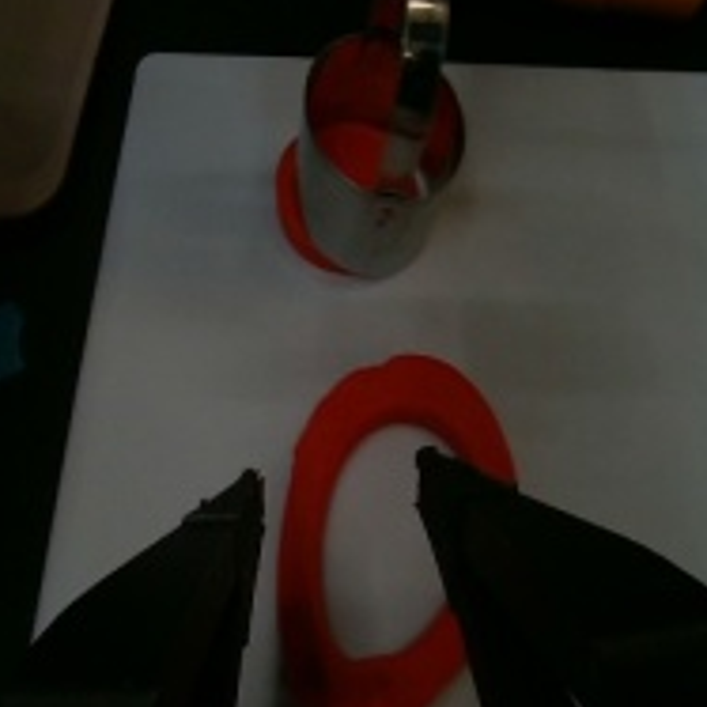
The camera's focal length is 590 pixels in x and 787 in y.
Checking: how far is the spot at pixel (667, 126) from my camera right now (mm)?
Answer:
Around 244 millimeters.
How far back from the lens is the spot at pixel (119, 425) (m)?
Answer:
Looks like 0.183 meters.
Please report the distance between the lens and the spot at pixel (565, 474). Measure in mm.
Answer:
That's 186 millimeters.
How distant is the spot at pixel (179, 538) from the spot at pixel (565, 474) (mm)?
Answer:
It comes to 128 millimeters.
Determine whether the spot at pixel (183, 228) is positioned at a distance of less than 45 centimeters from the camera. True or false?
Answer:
true
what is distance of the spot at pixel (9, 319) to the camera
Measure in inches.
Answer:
Its depth is about 7.8 inches.
